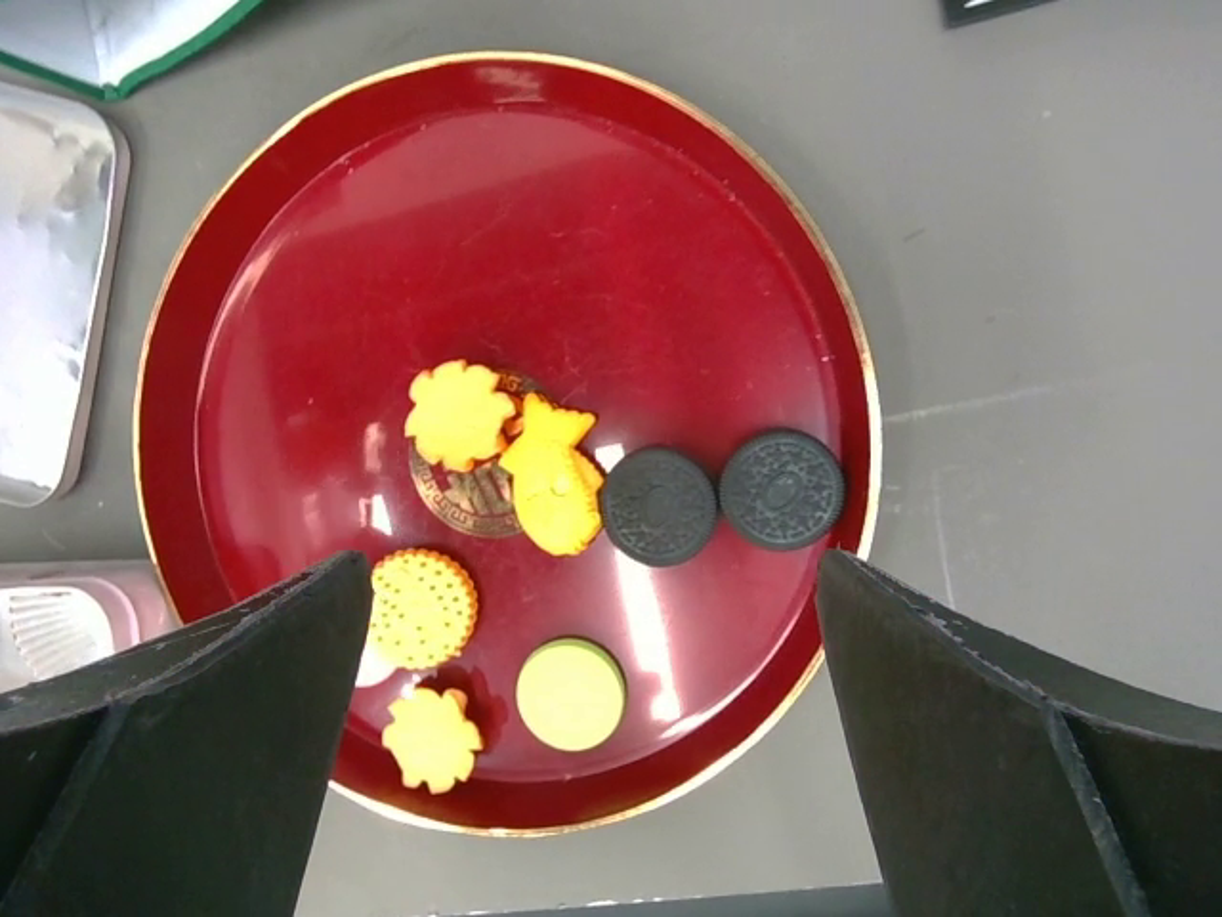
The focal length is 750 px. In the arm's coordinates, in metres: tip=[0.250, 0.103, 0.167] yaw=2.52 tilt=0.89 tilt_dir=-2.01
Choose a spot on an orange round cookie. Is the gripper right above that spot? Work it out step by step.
Orange round cookie: pixel (426, 602)
Where the gripper would land: (673, 516)
Error right in the image ≈ -0.100 m
Error up in the image ≈ -0.037 m
Image right, in the arm's axes = (cos(yaw), sin(yaw)) = (cos(2.52), sin(2.52)) = (-0.813, 0.582)
Image up, in the arm's axes = (-sin(yaw), cos(yaw)) = (-0.582, -0.813)
Move = error right * image right + error up * image up = -0.100 * (-0.813, 0.582) + (-0.037) * (-0.582, -0.813) = (0.103, -0.028) m
New position = tip + move = (0.250, 0.103) + (0.103, -0.028) = (0.353, 0.075) m
Distance to move = sqrt(0.103^2 + (-0.028)^2) = 0.107 m
Lined up (within 0.02 m)? 0.107 >= 0.02, so no
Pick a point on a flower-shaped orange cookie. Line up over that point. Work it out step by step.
Flower-shaped orange cookie: pixel (434, 744)
Where the gripper would land: (673, 516)
Error right in the image ≈ -0.098 m
Error up in the image ≈ -0.096 m
Image right, in the arm's axes = (cos(yaw), sin(yaw)) = (cos(2.52), sin(2.52)) = (-0.813, 0.582)
Image up, in the arm's axes = (-sin(yaw), cos(yaw)) = (-0.582, -0.813)
Move = error right * image right + error up * image up = -0.098 * (-0.813, 0.582) + (-0.096) * (-0.582, -0.813) = (0.136, 0.021) m
New position = tip + move = (0.250, 0.103) + (0.136, 0.021) = (0.386, 0.124) m
Distance to move = sqrt(0.136^2 + 0.021^2) = 0.138 m
Lined up before the move (within 0.02 m)? 0.138 >= 0.02, so no
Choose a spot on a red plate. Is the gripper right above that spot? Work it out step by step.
Red plate: pixel (541, 218)
Where the gripper would land: (673, 516)
Error right in the image ≈ -0.054 m
Error up in the image ≈ 0.117 m
Image right, in the arm's axes = (cos(yaw), sin(yaw)) = (cos(2.52), sin(2.52)) = (-0.813, 0.582)
Image up, in the arm's axes = (-sin(yaw), cos(yaw)) = (-0.582, -0.813)
Move = error right * image right + error up * image up = -0.054 * (-0.813, 0.582) + 0.117 * (-0.582, -0.813) = (-0.024, -0.127) m
New position = tip + move = (0.250, 0.103) + (-0.024, -0.127) = (0.226, -0.024) m
Distance to move = sqrt((-0.024)^2 + (-0.127)^2) = 0.129 m
Lined up (within 0.02 m)? 0.129 >= 0.02, so no
